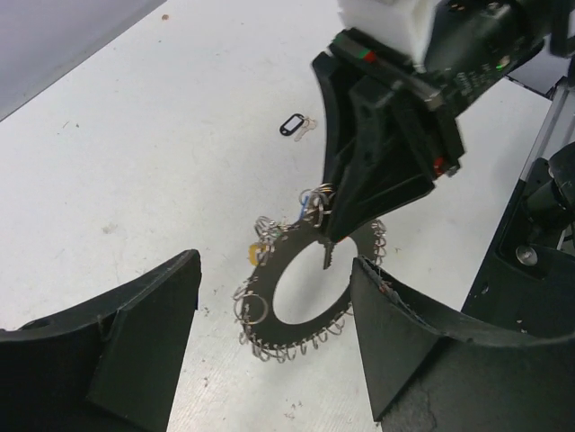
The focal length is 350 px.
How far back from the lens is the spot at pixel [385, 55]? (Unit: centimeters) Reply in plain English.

The spot at pixel [385, 55] has a depth from the camera of 17.5 cm.

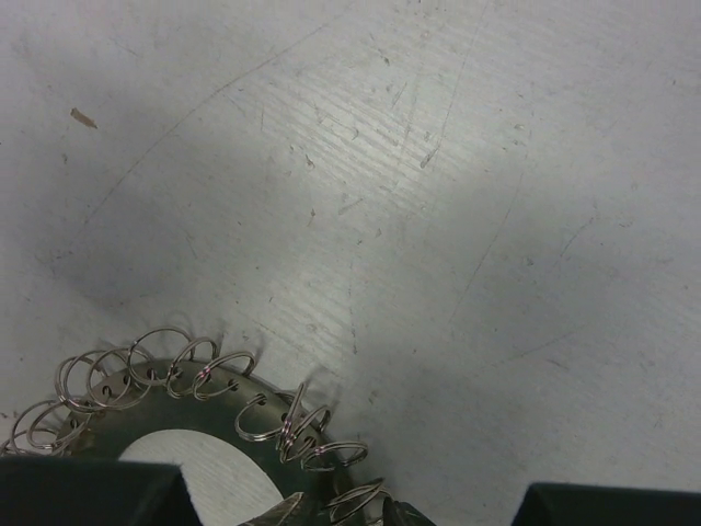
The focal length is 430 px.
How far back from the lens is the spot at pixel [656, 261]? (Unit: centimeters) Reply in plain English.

The spot at pixel [656, 261] has a depth from the camera of 11.2 cm.

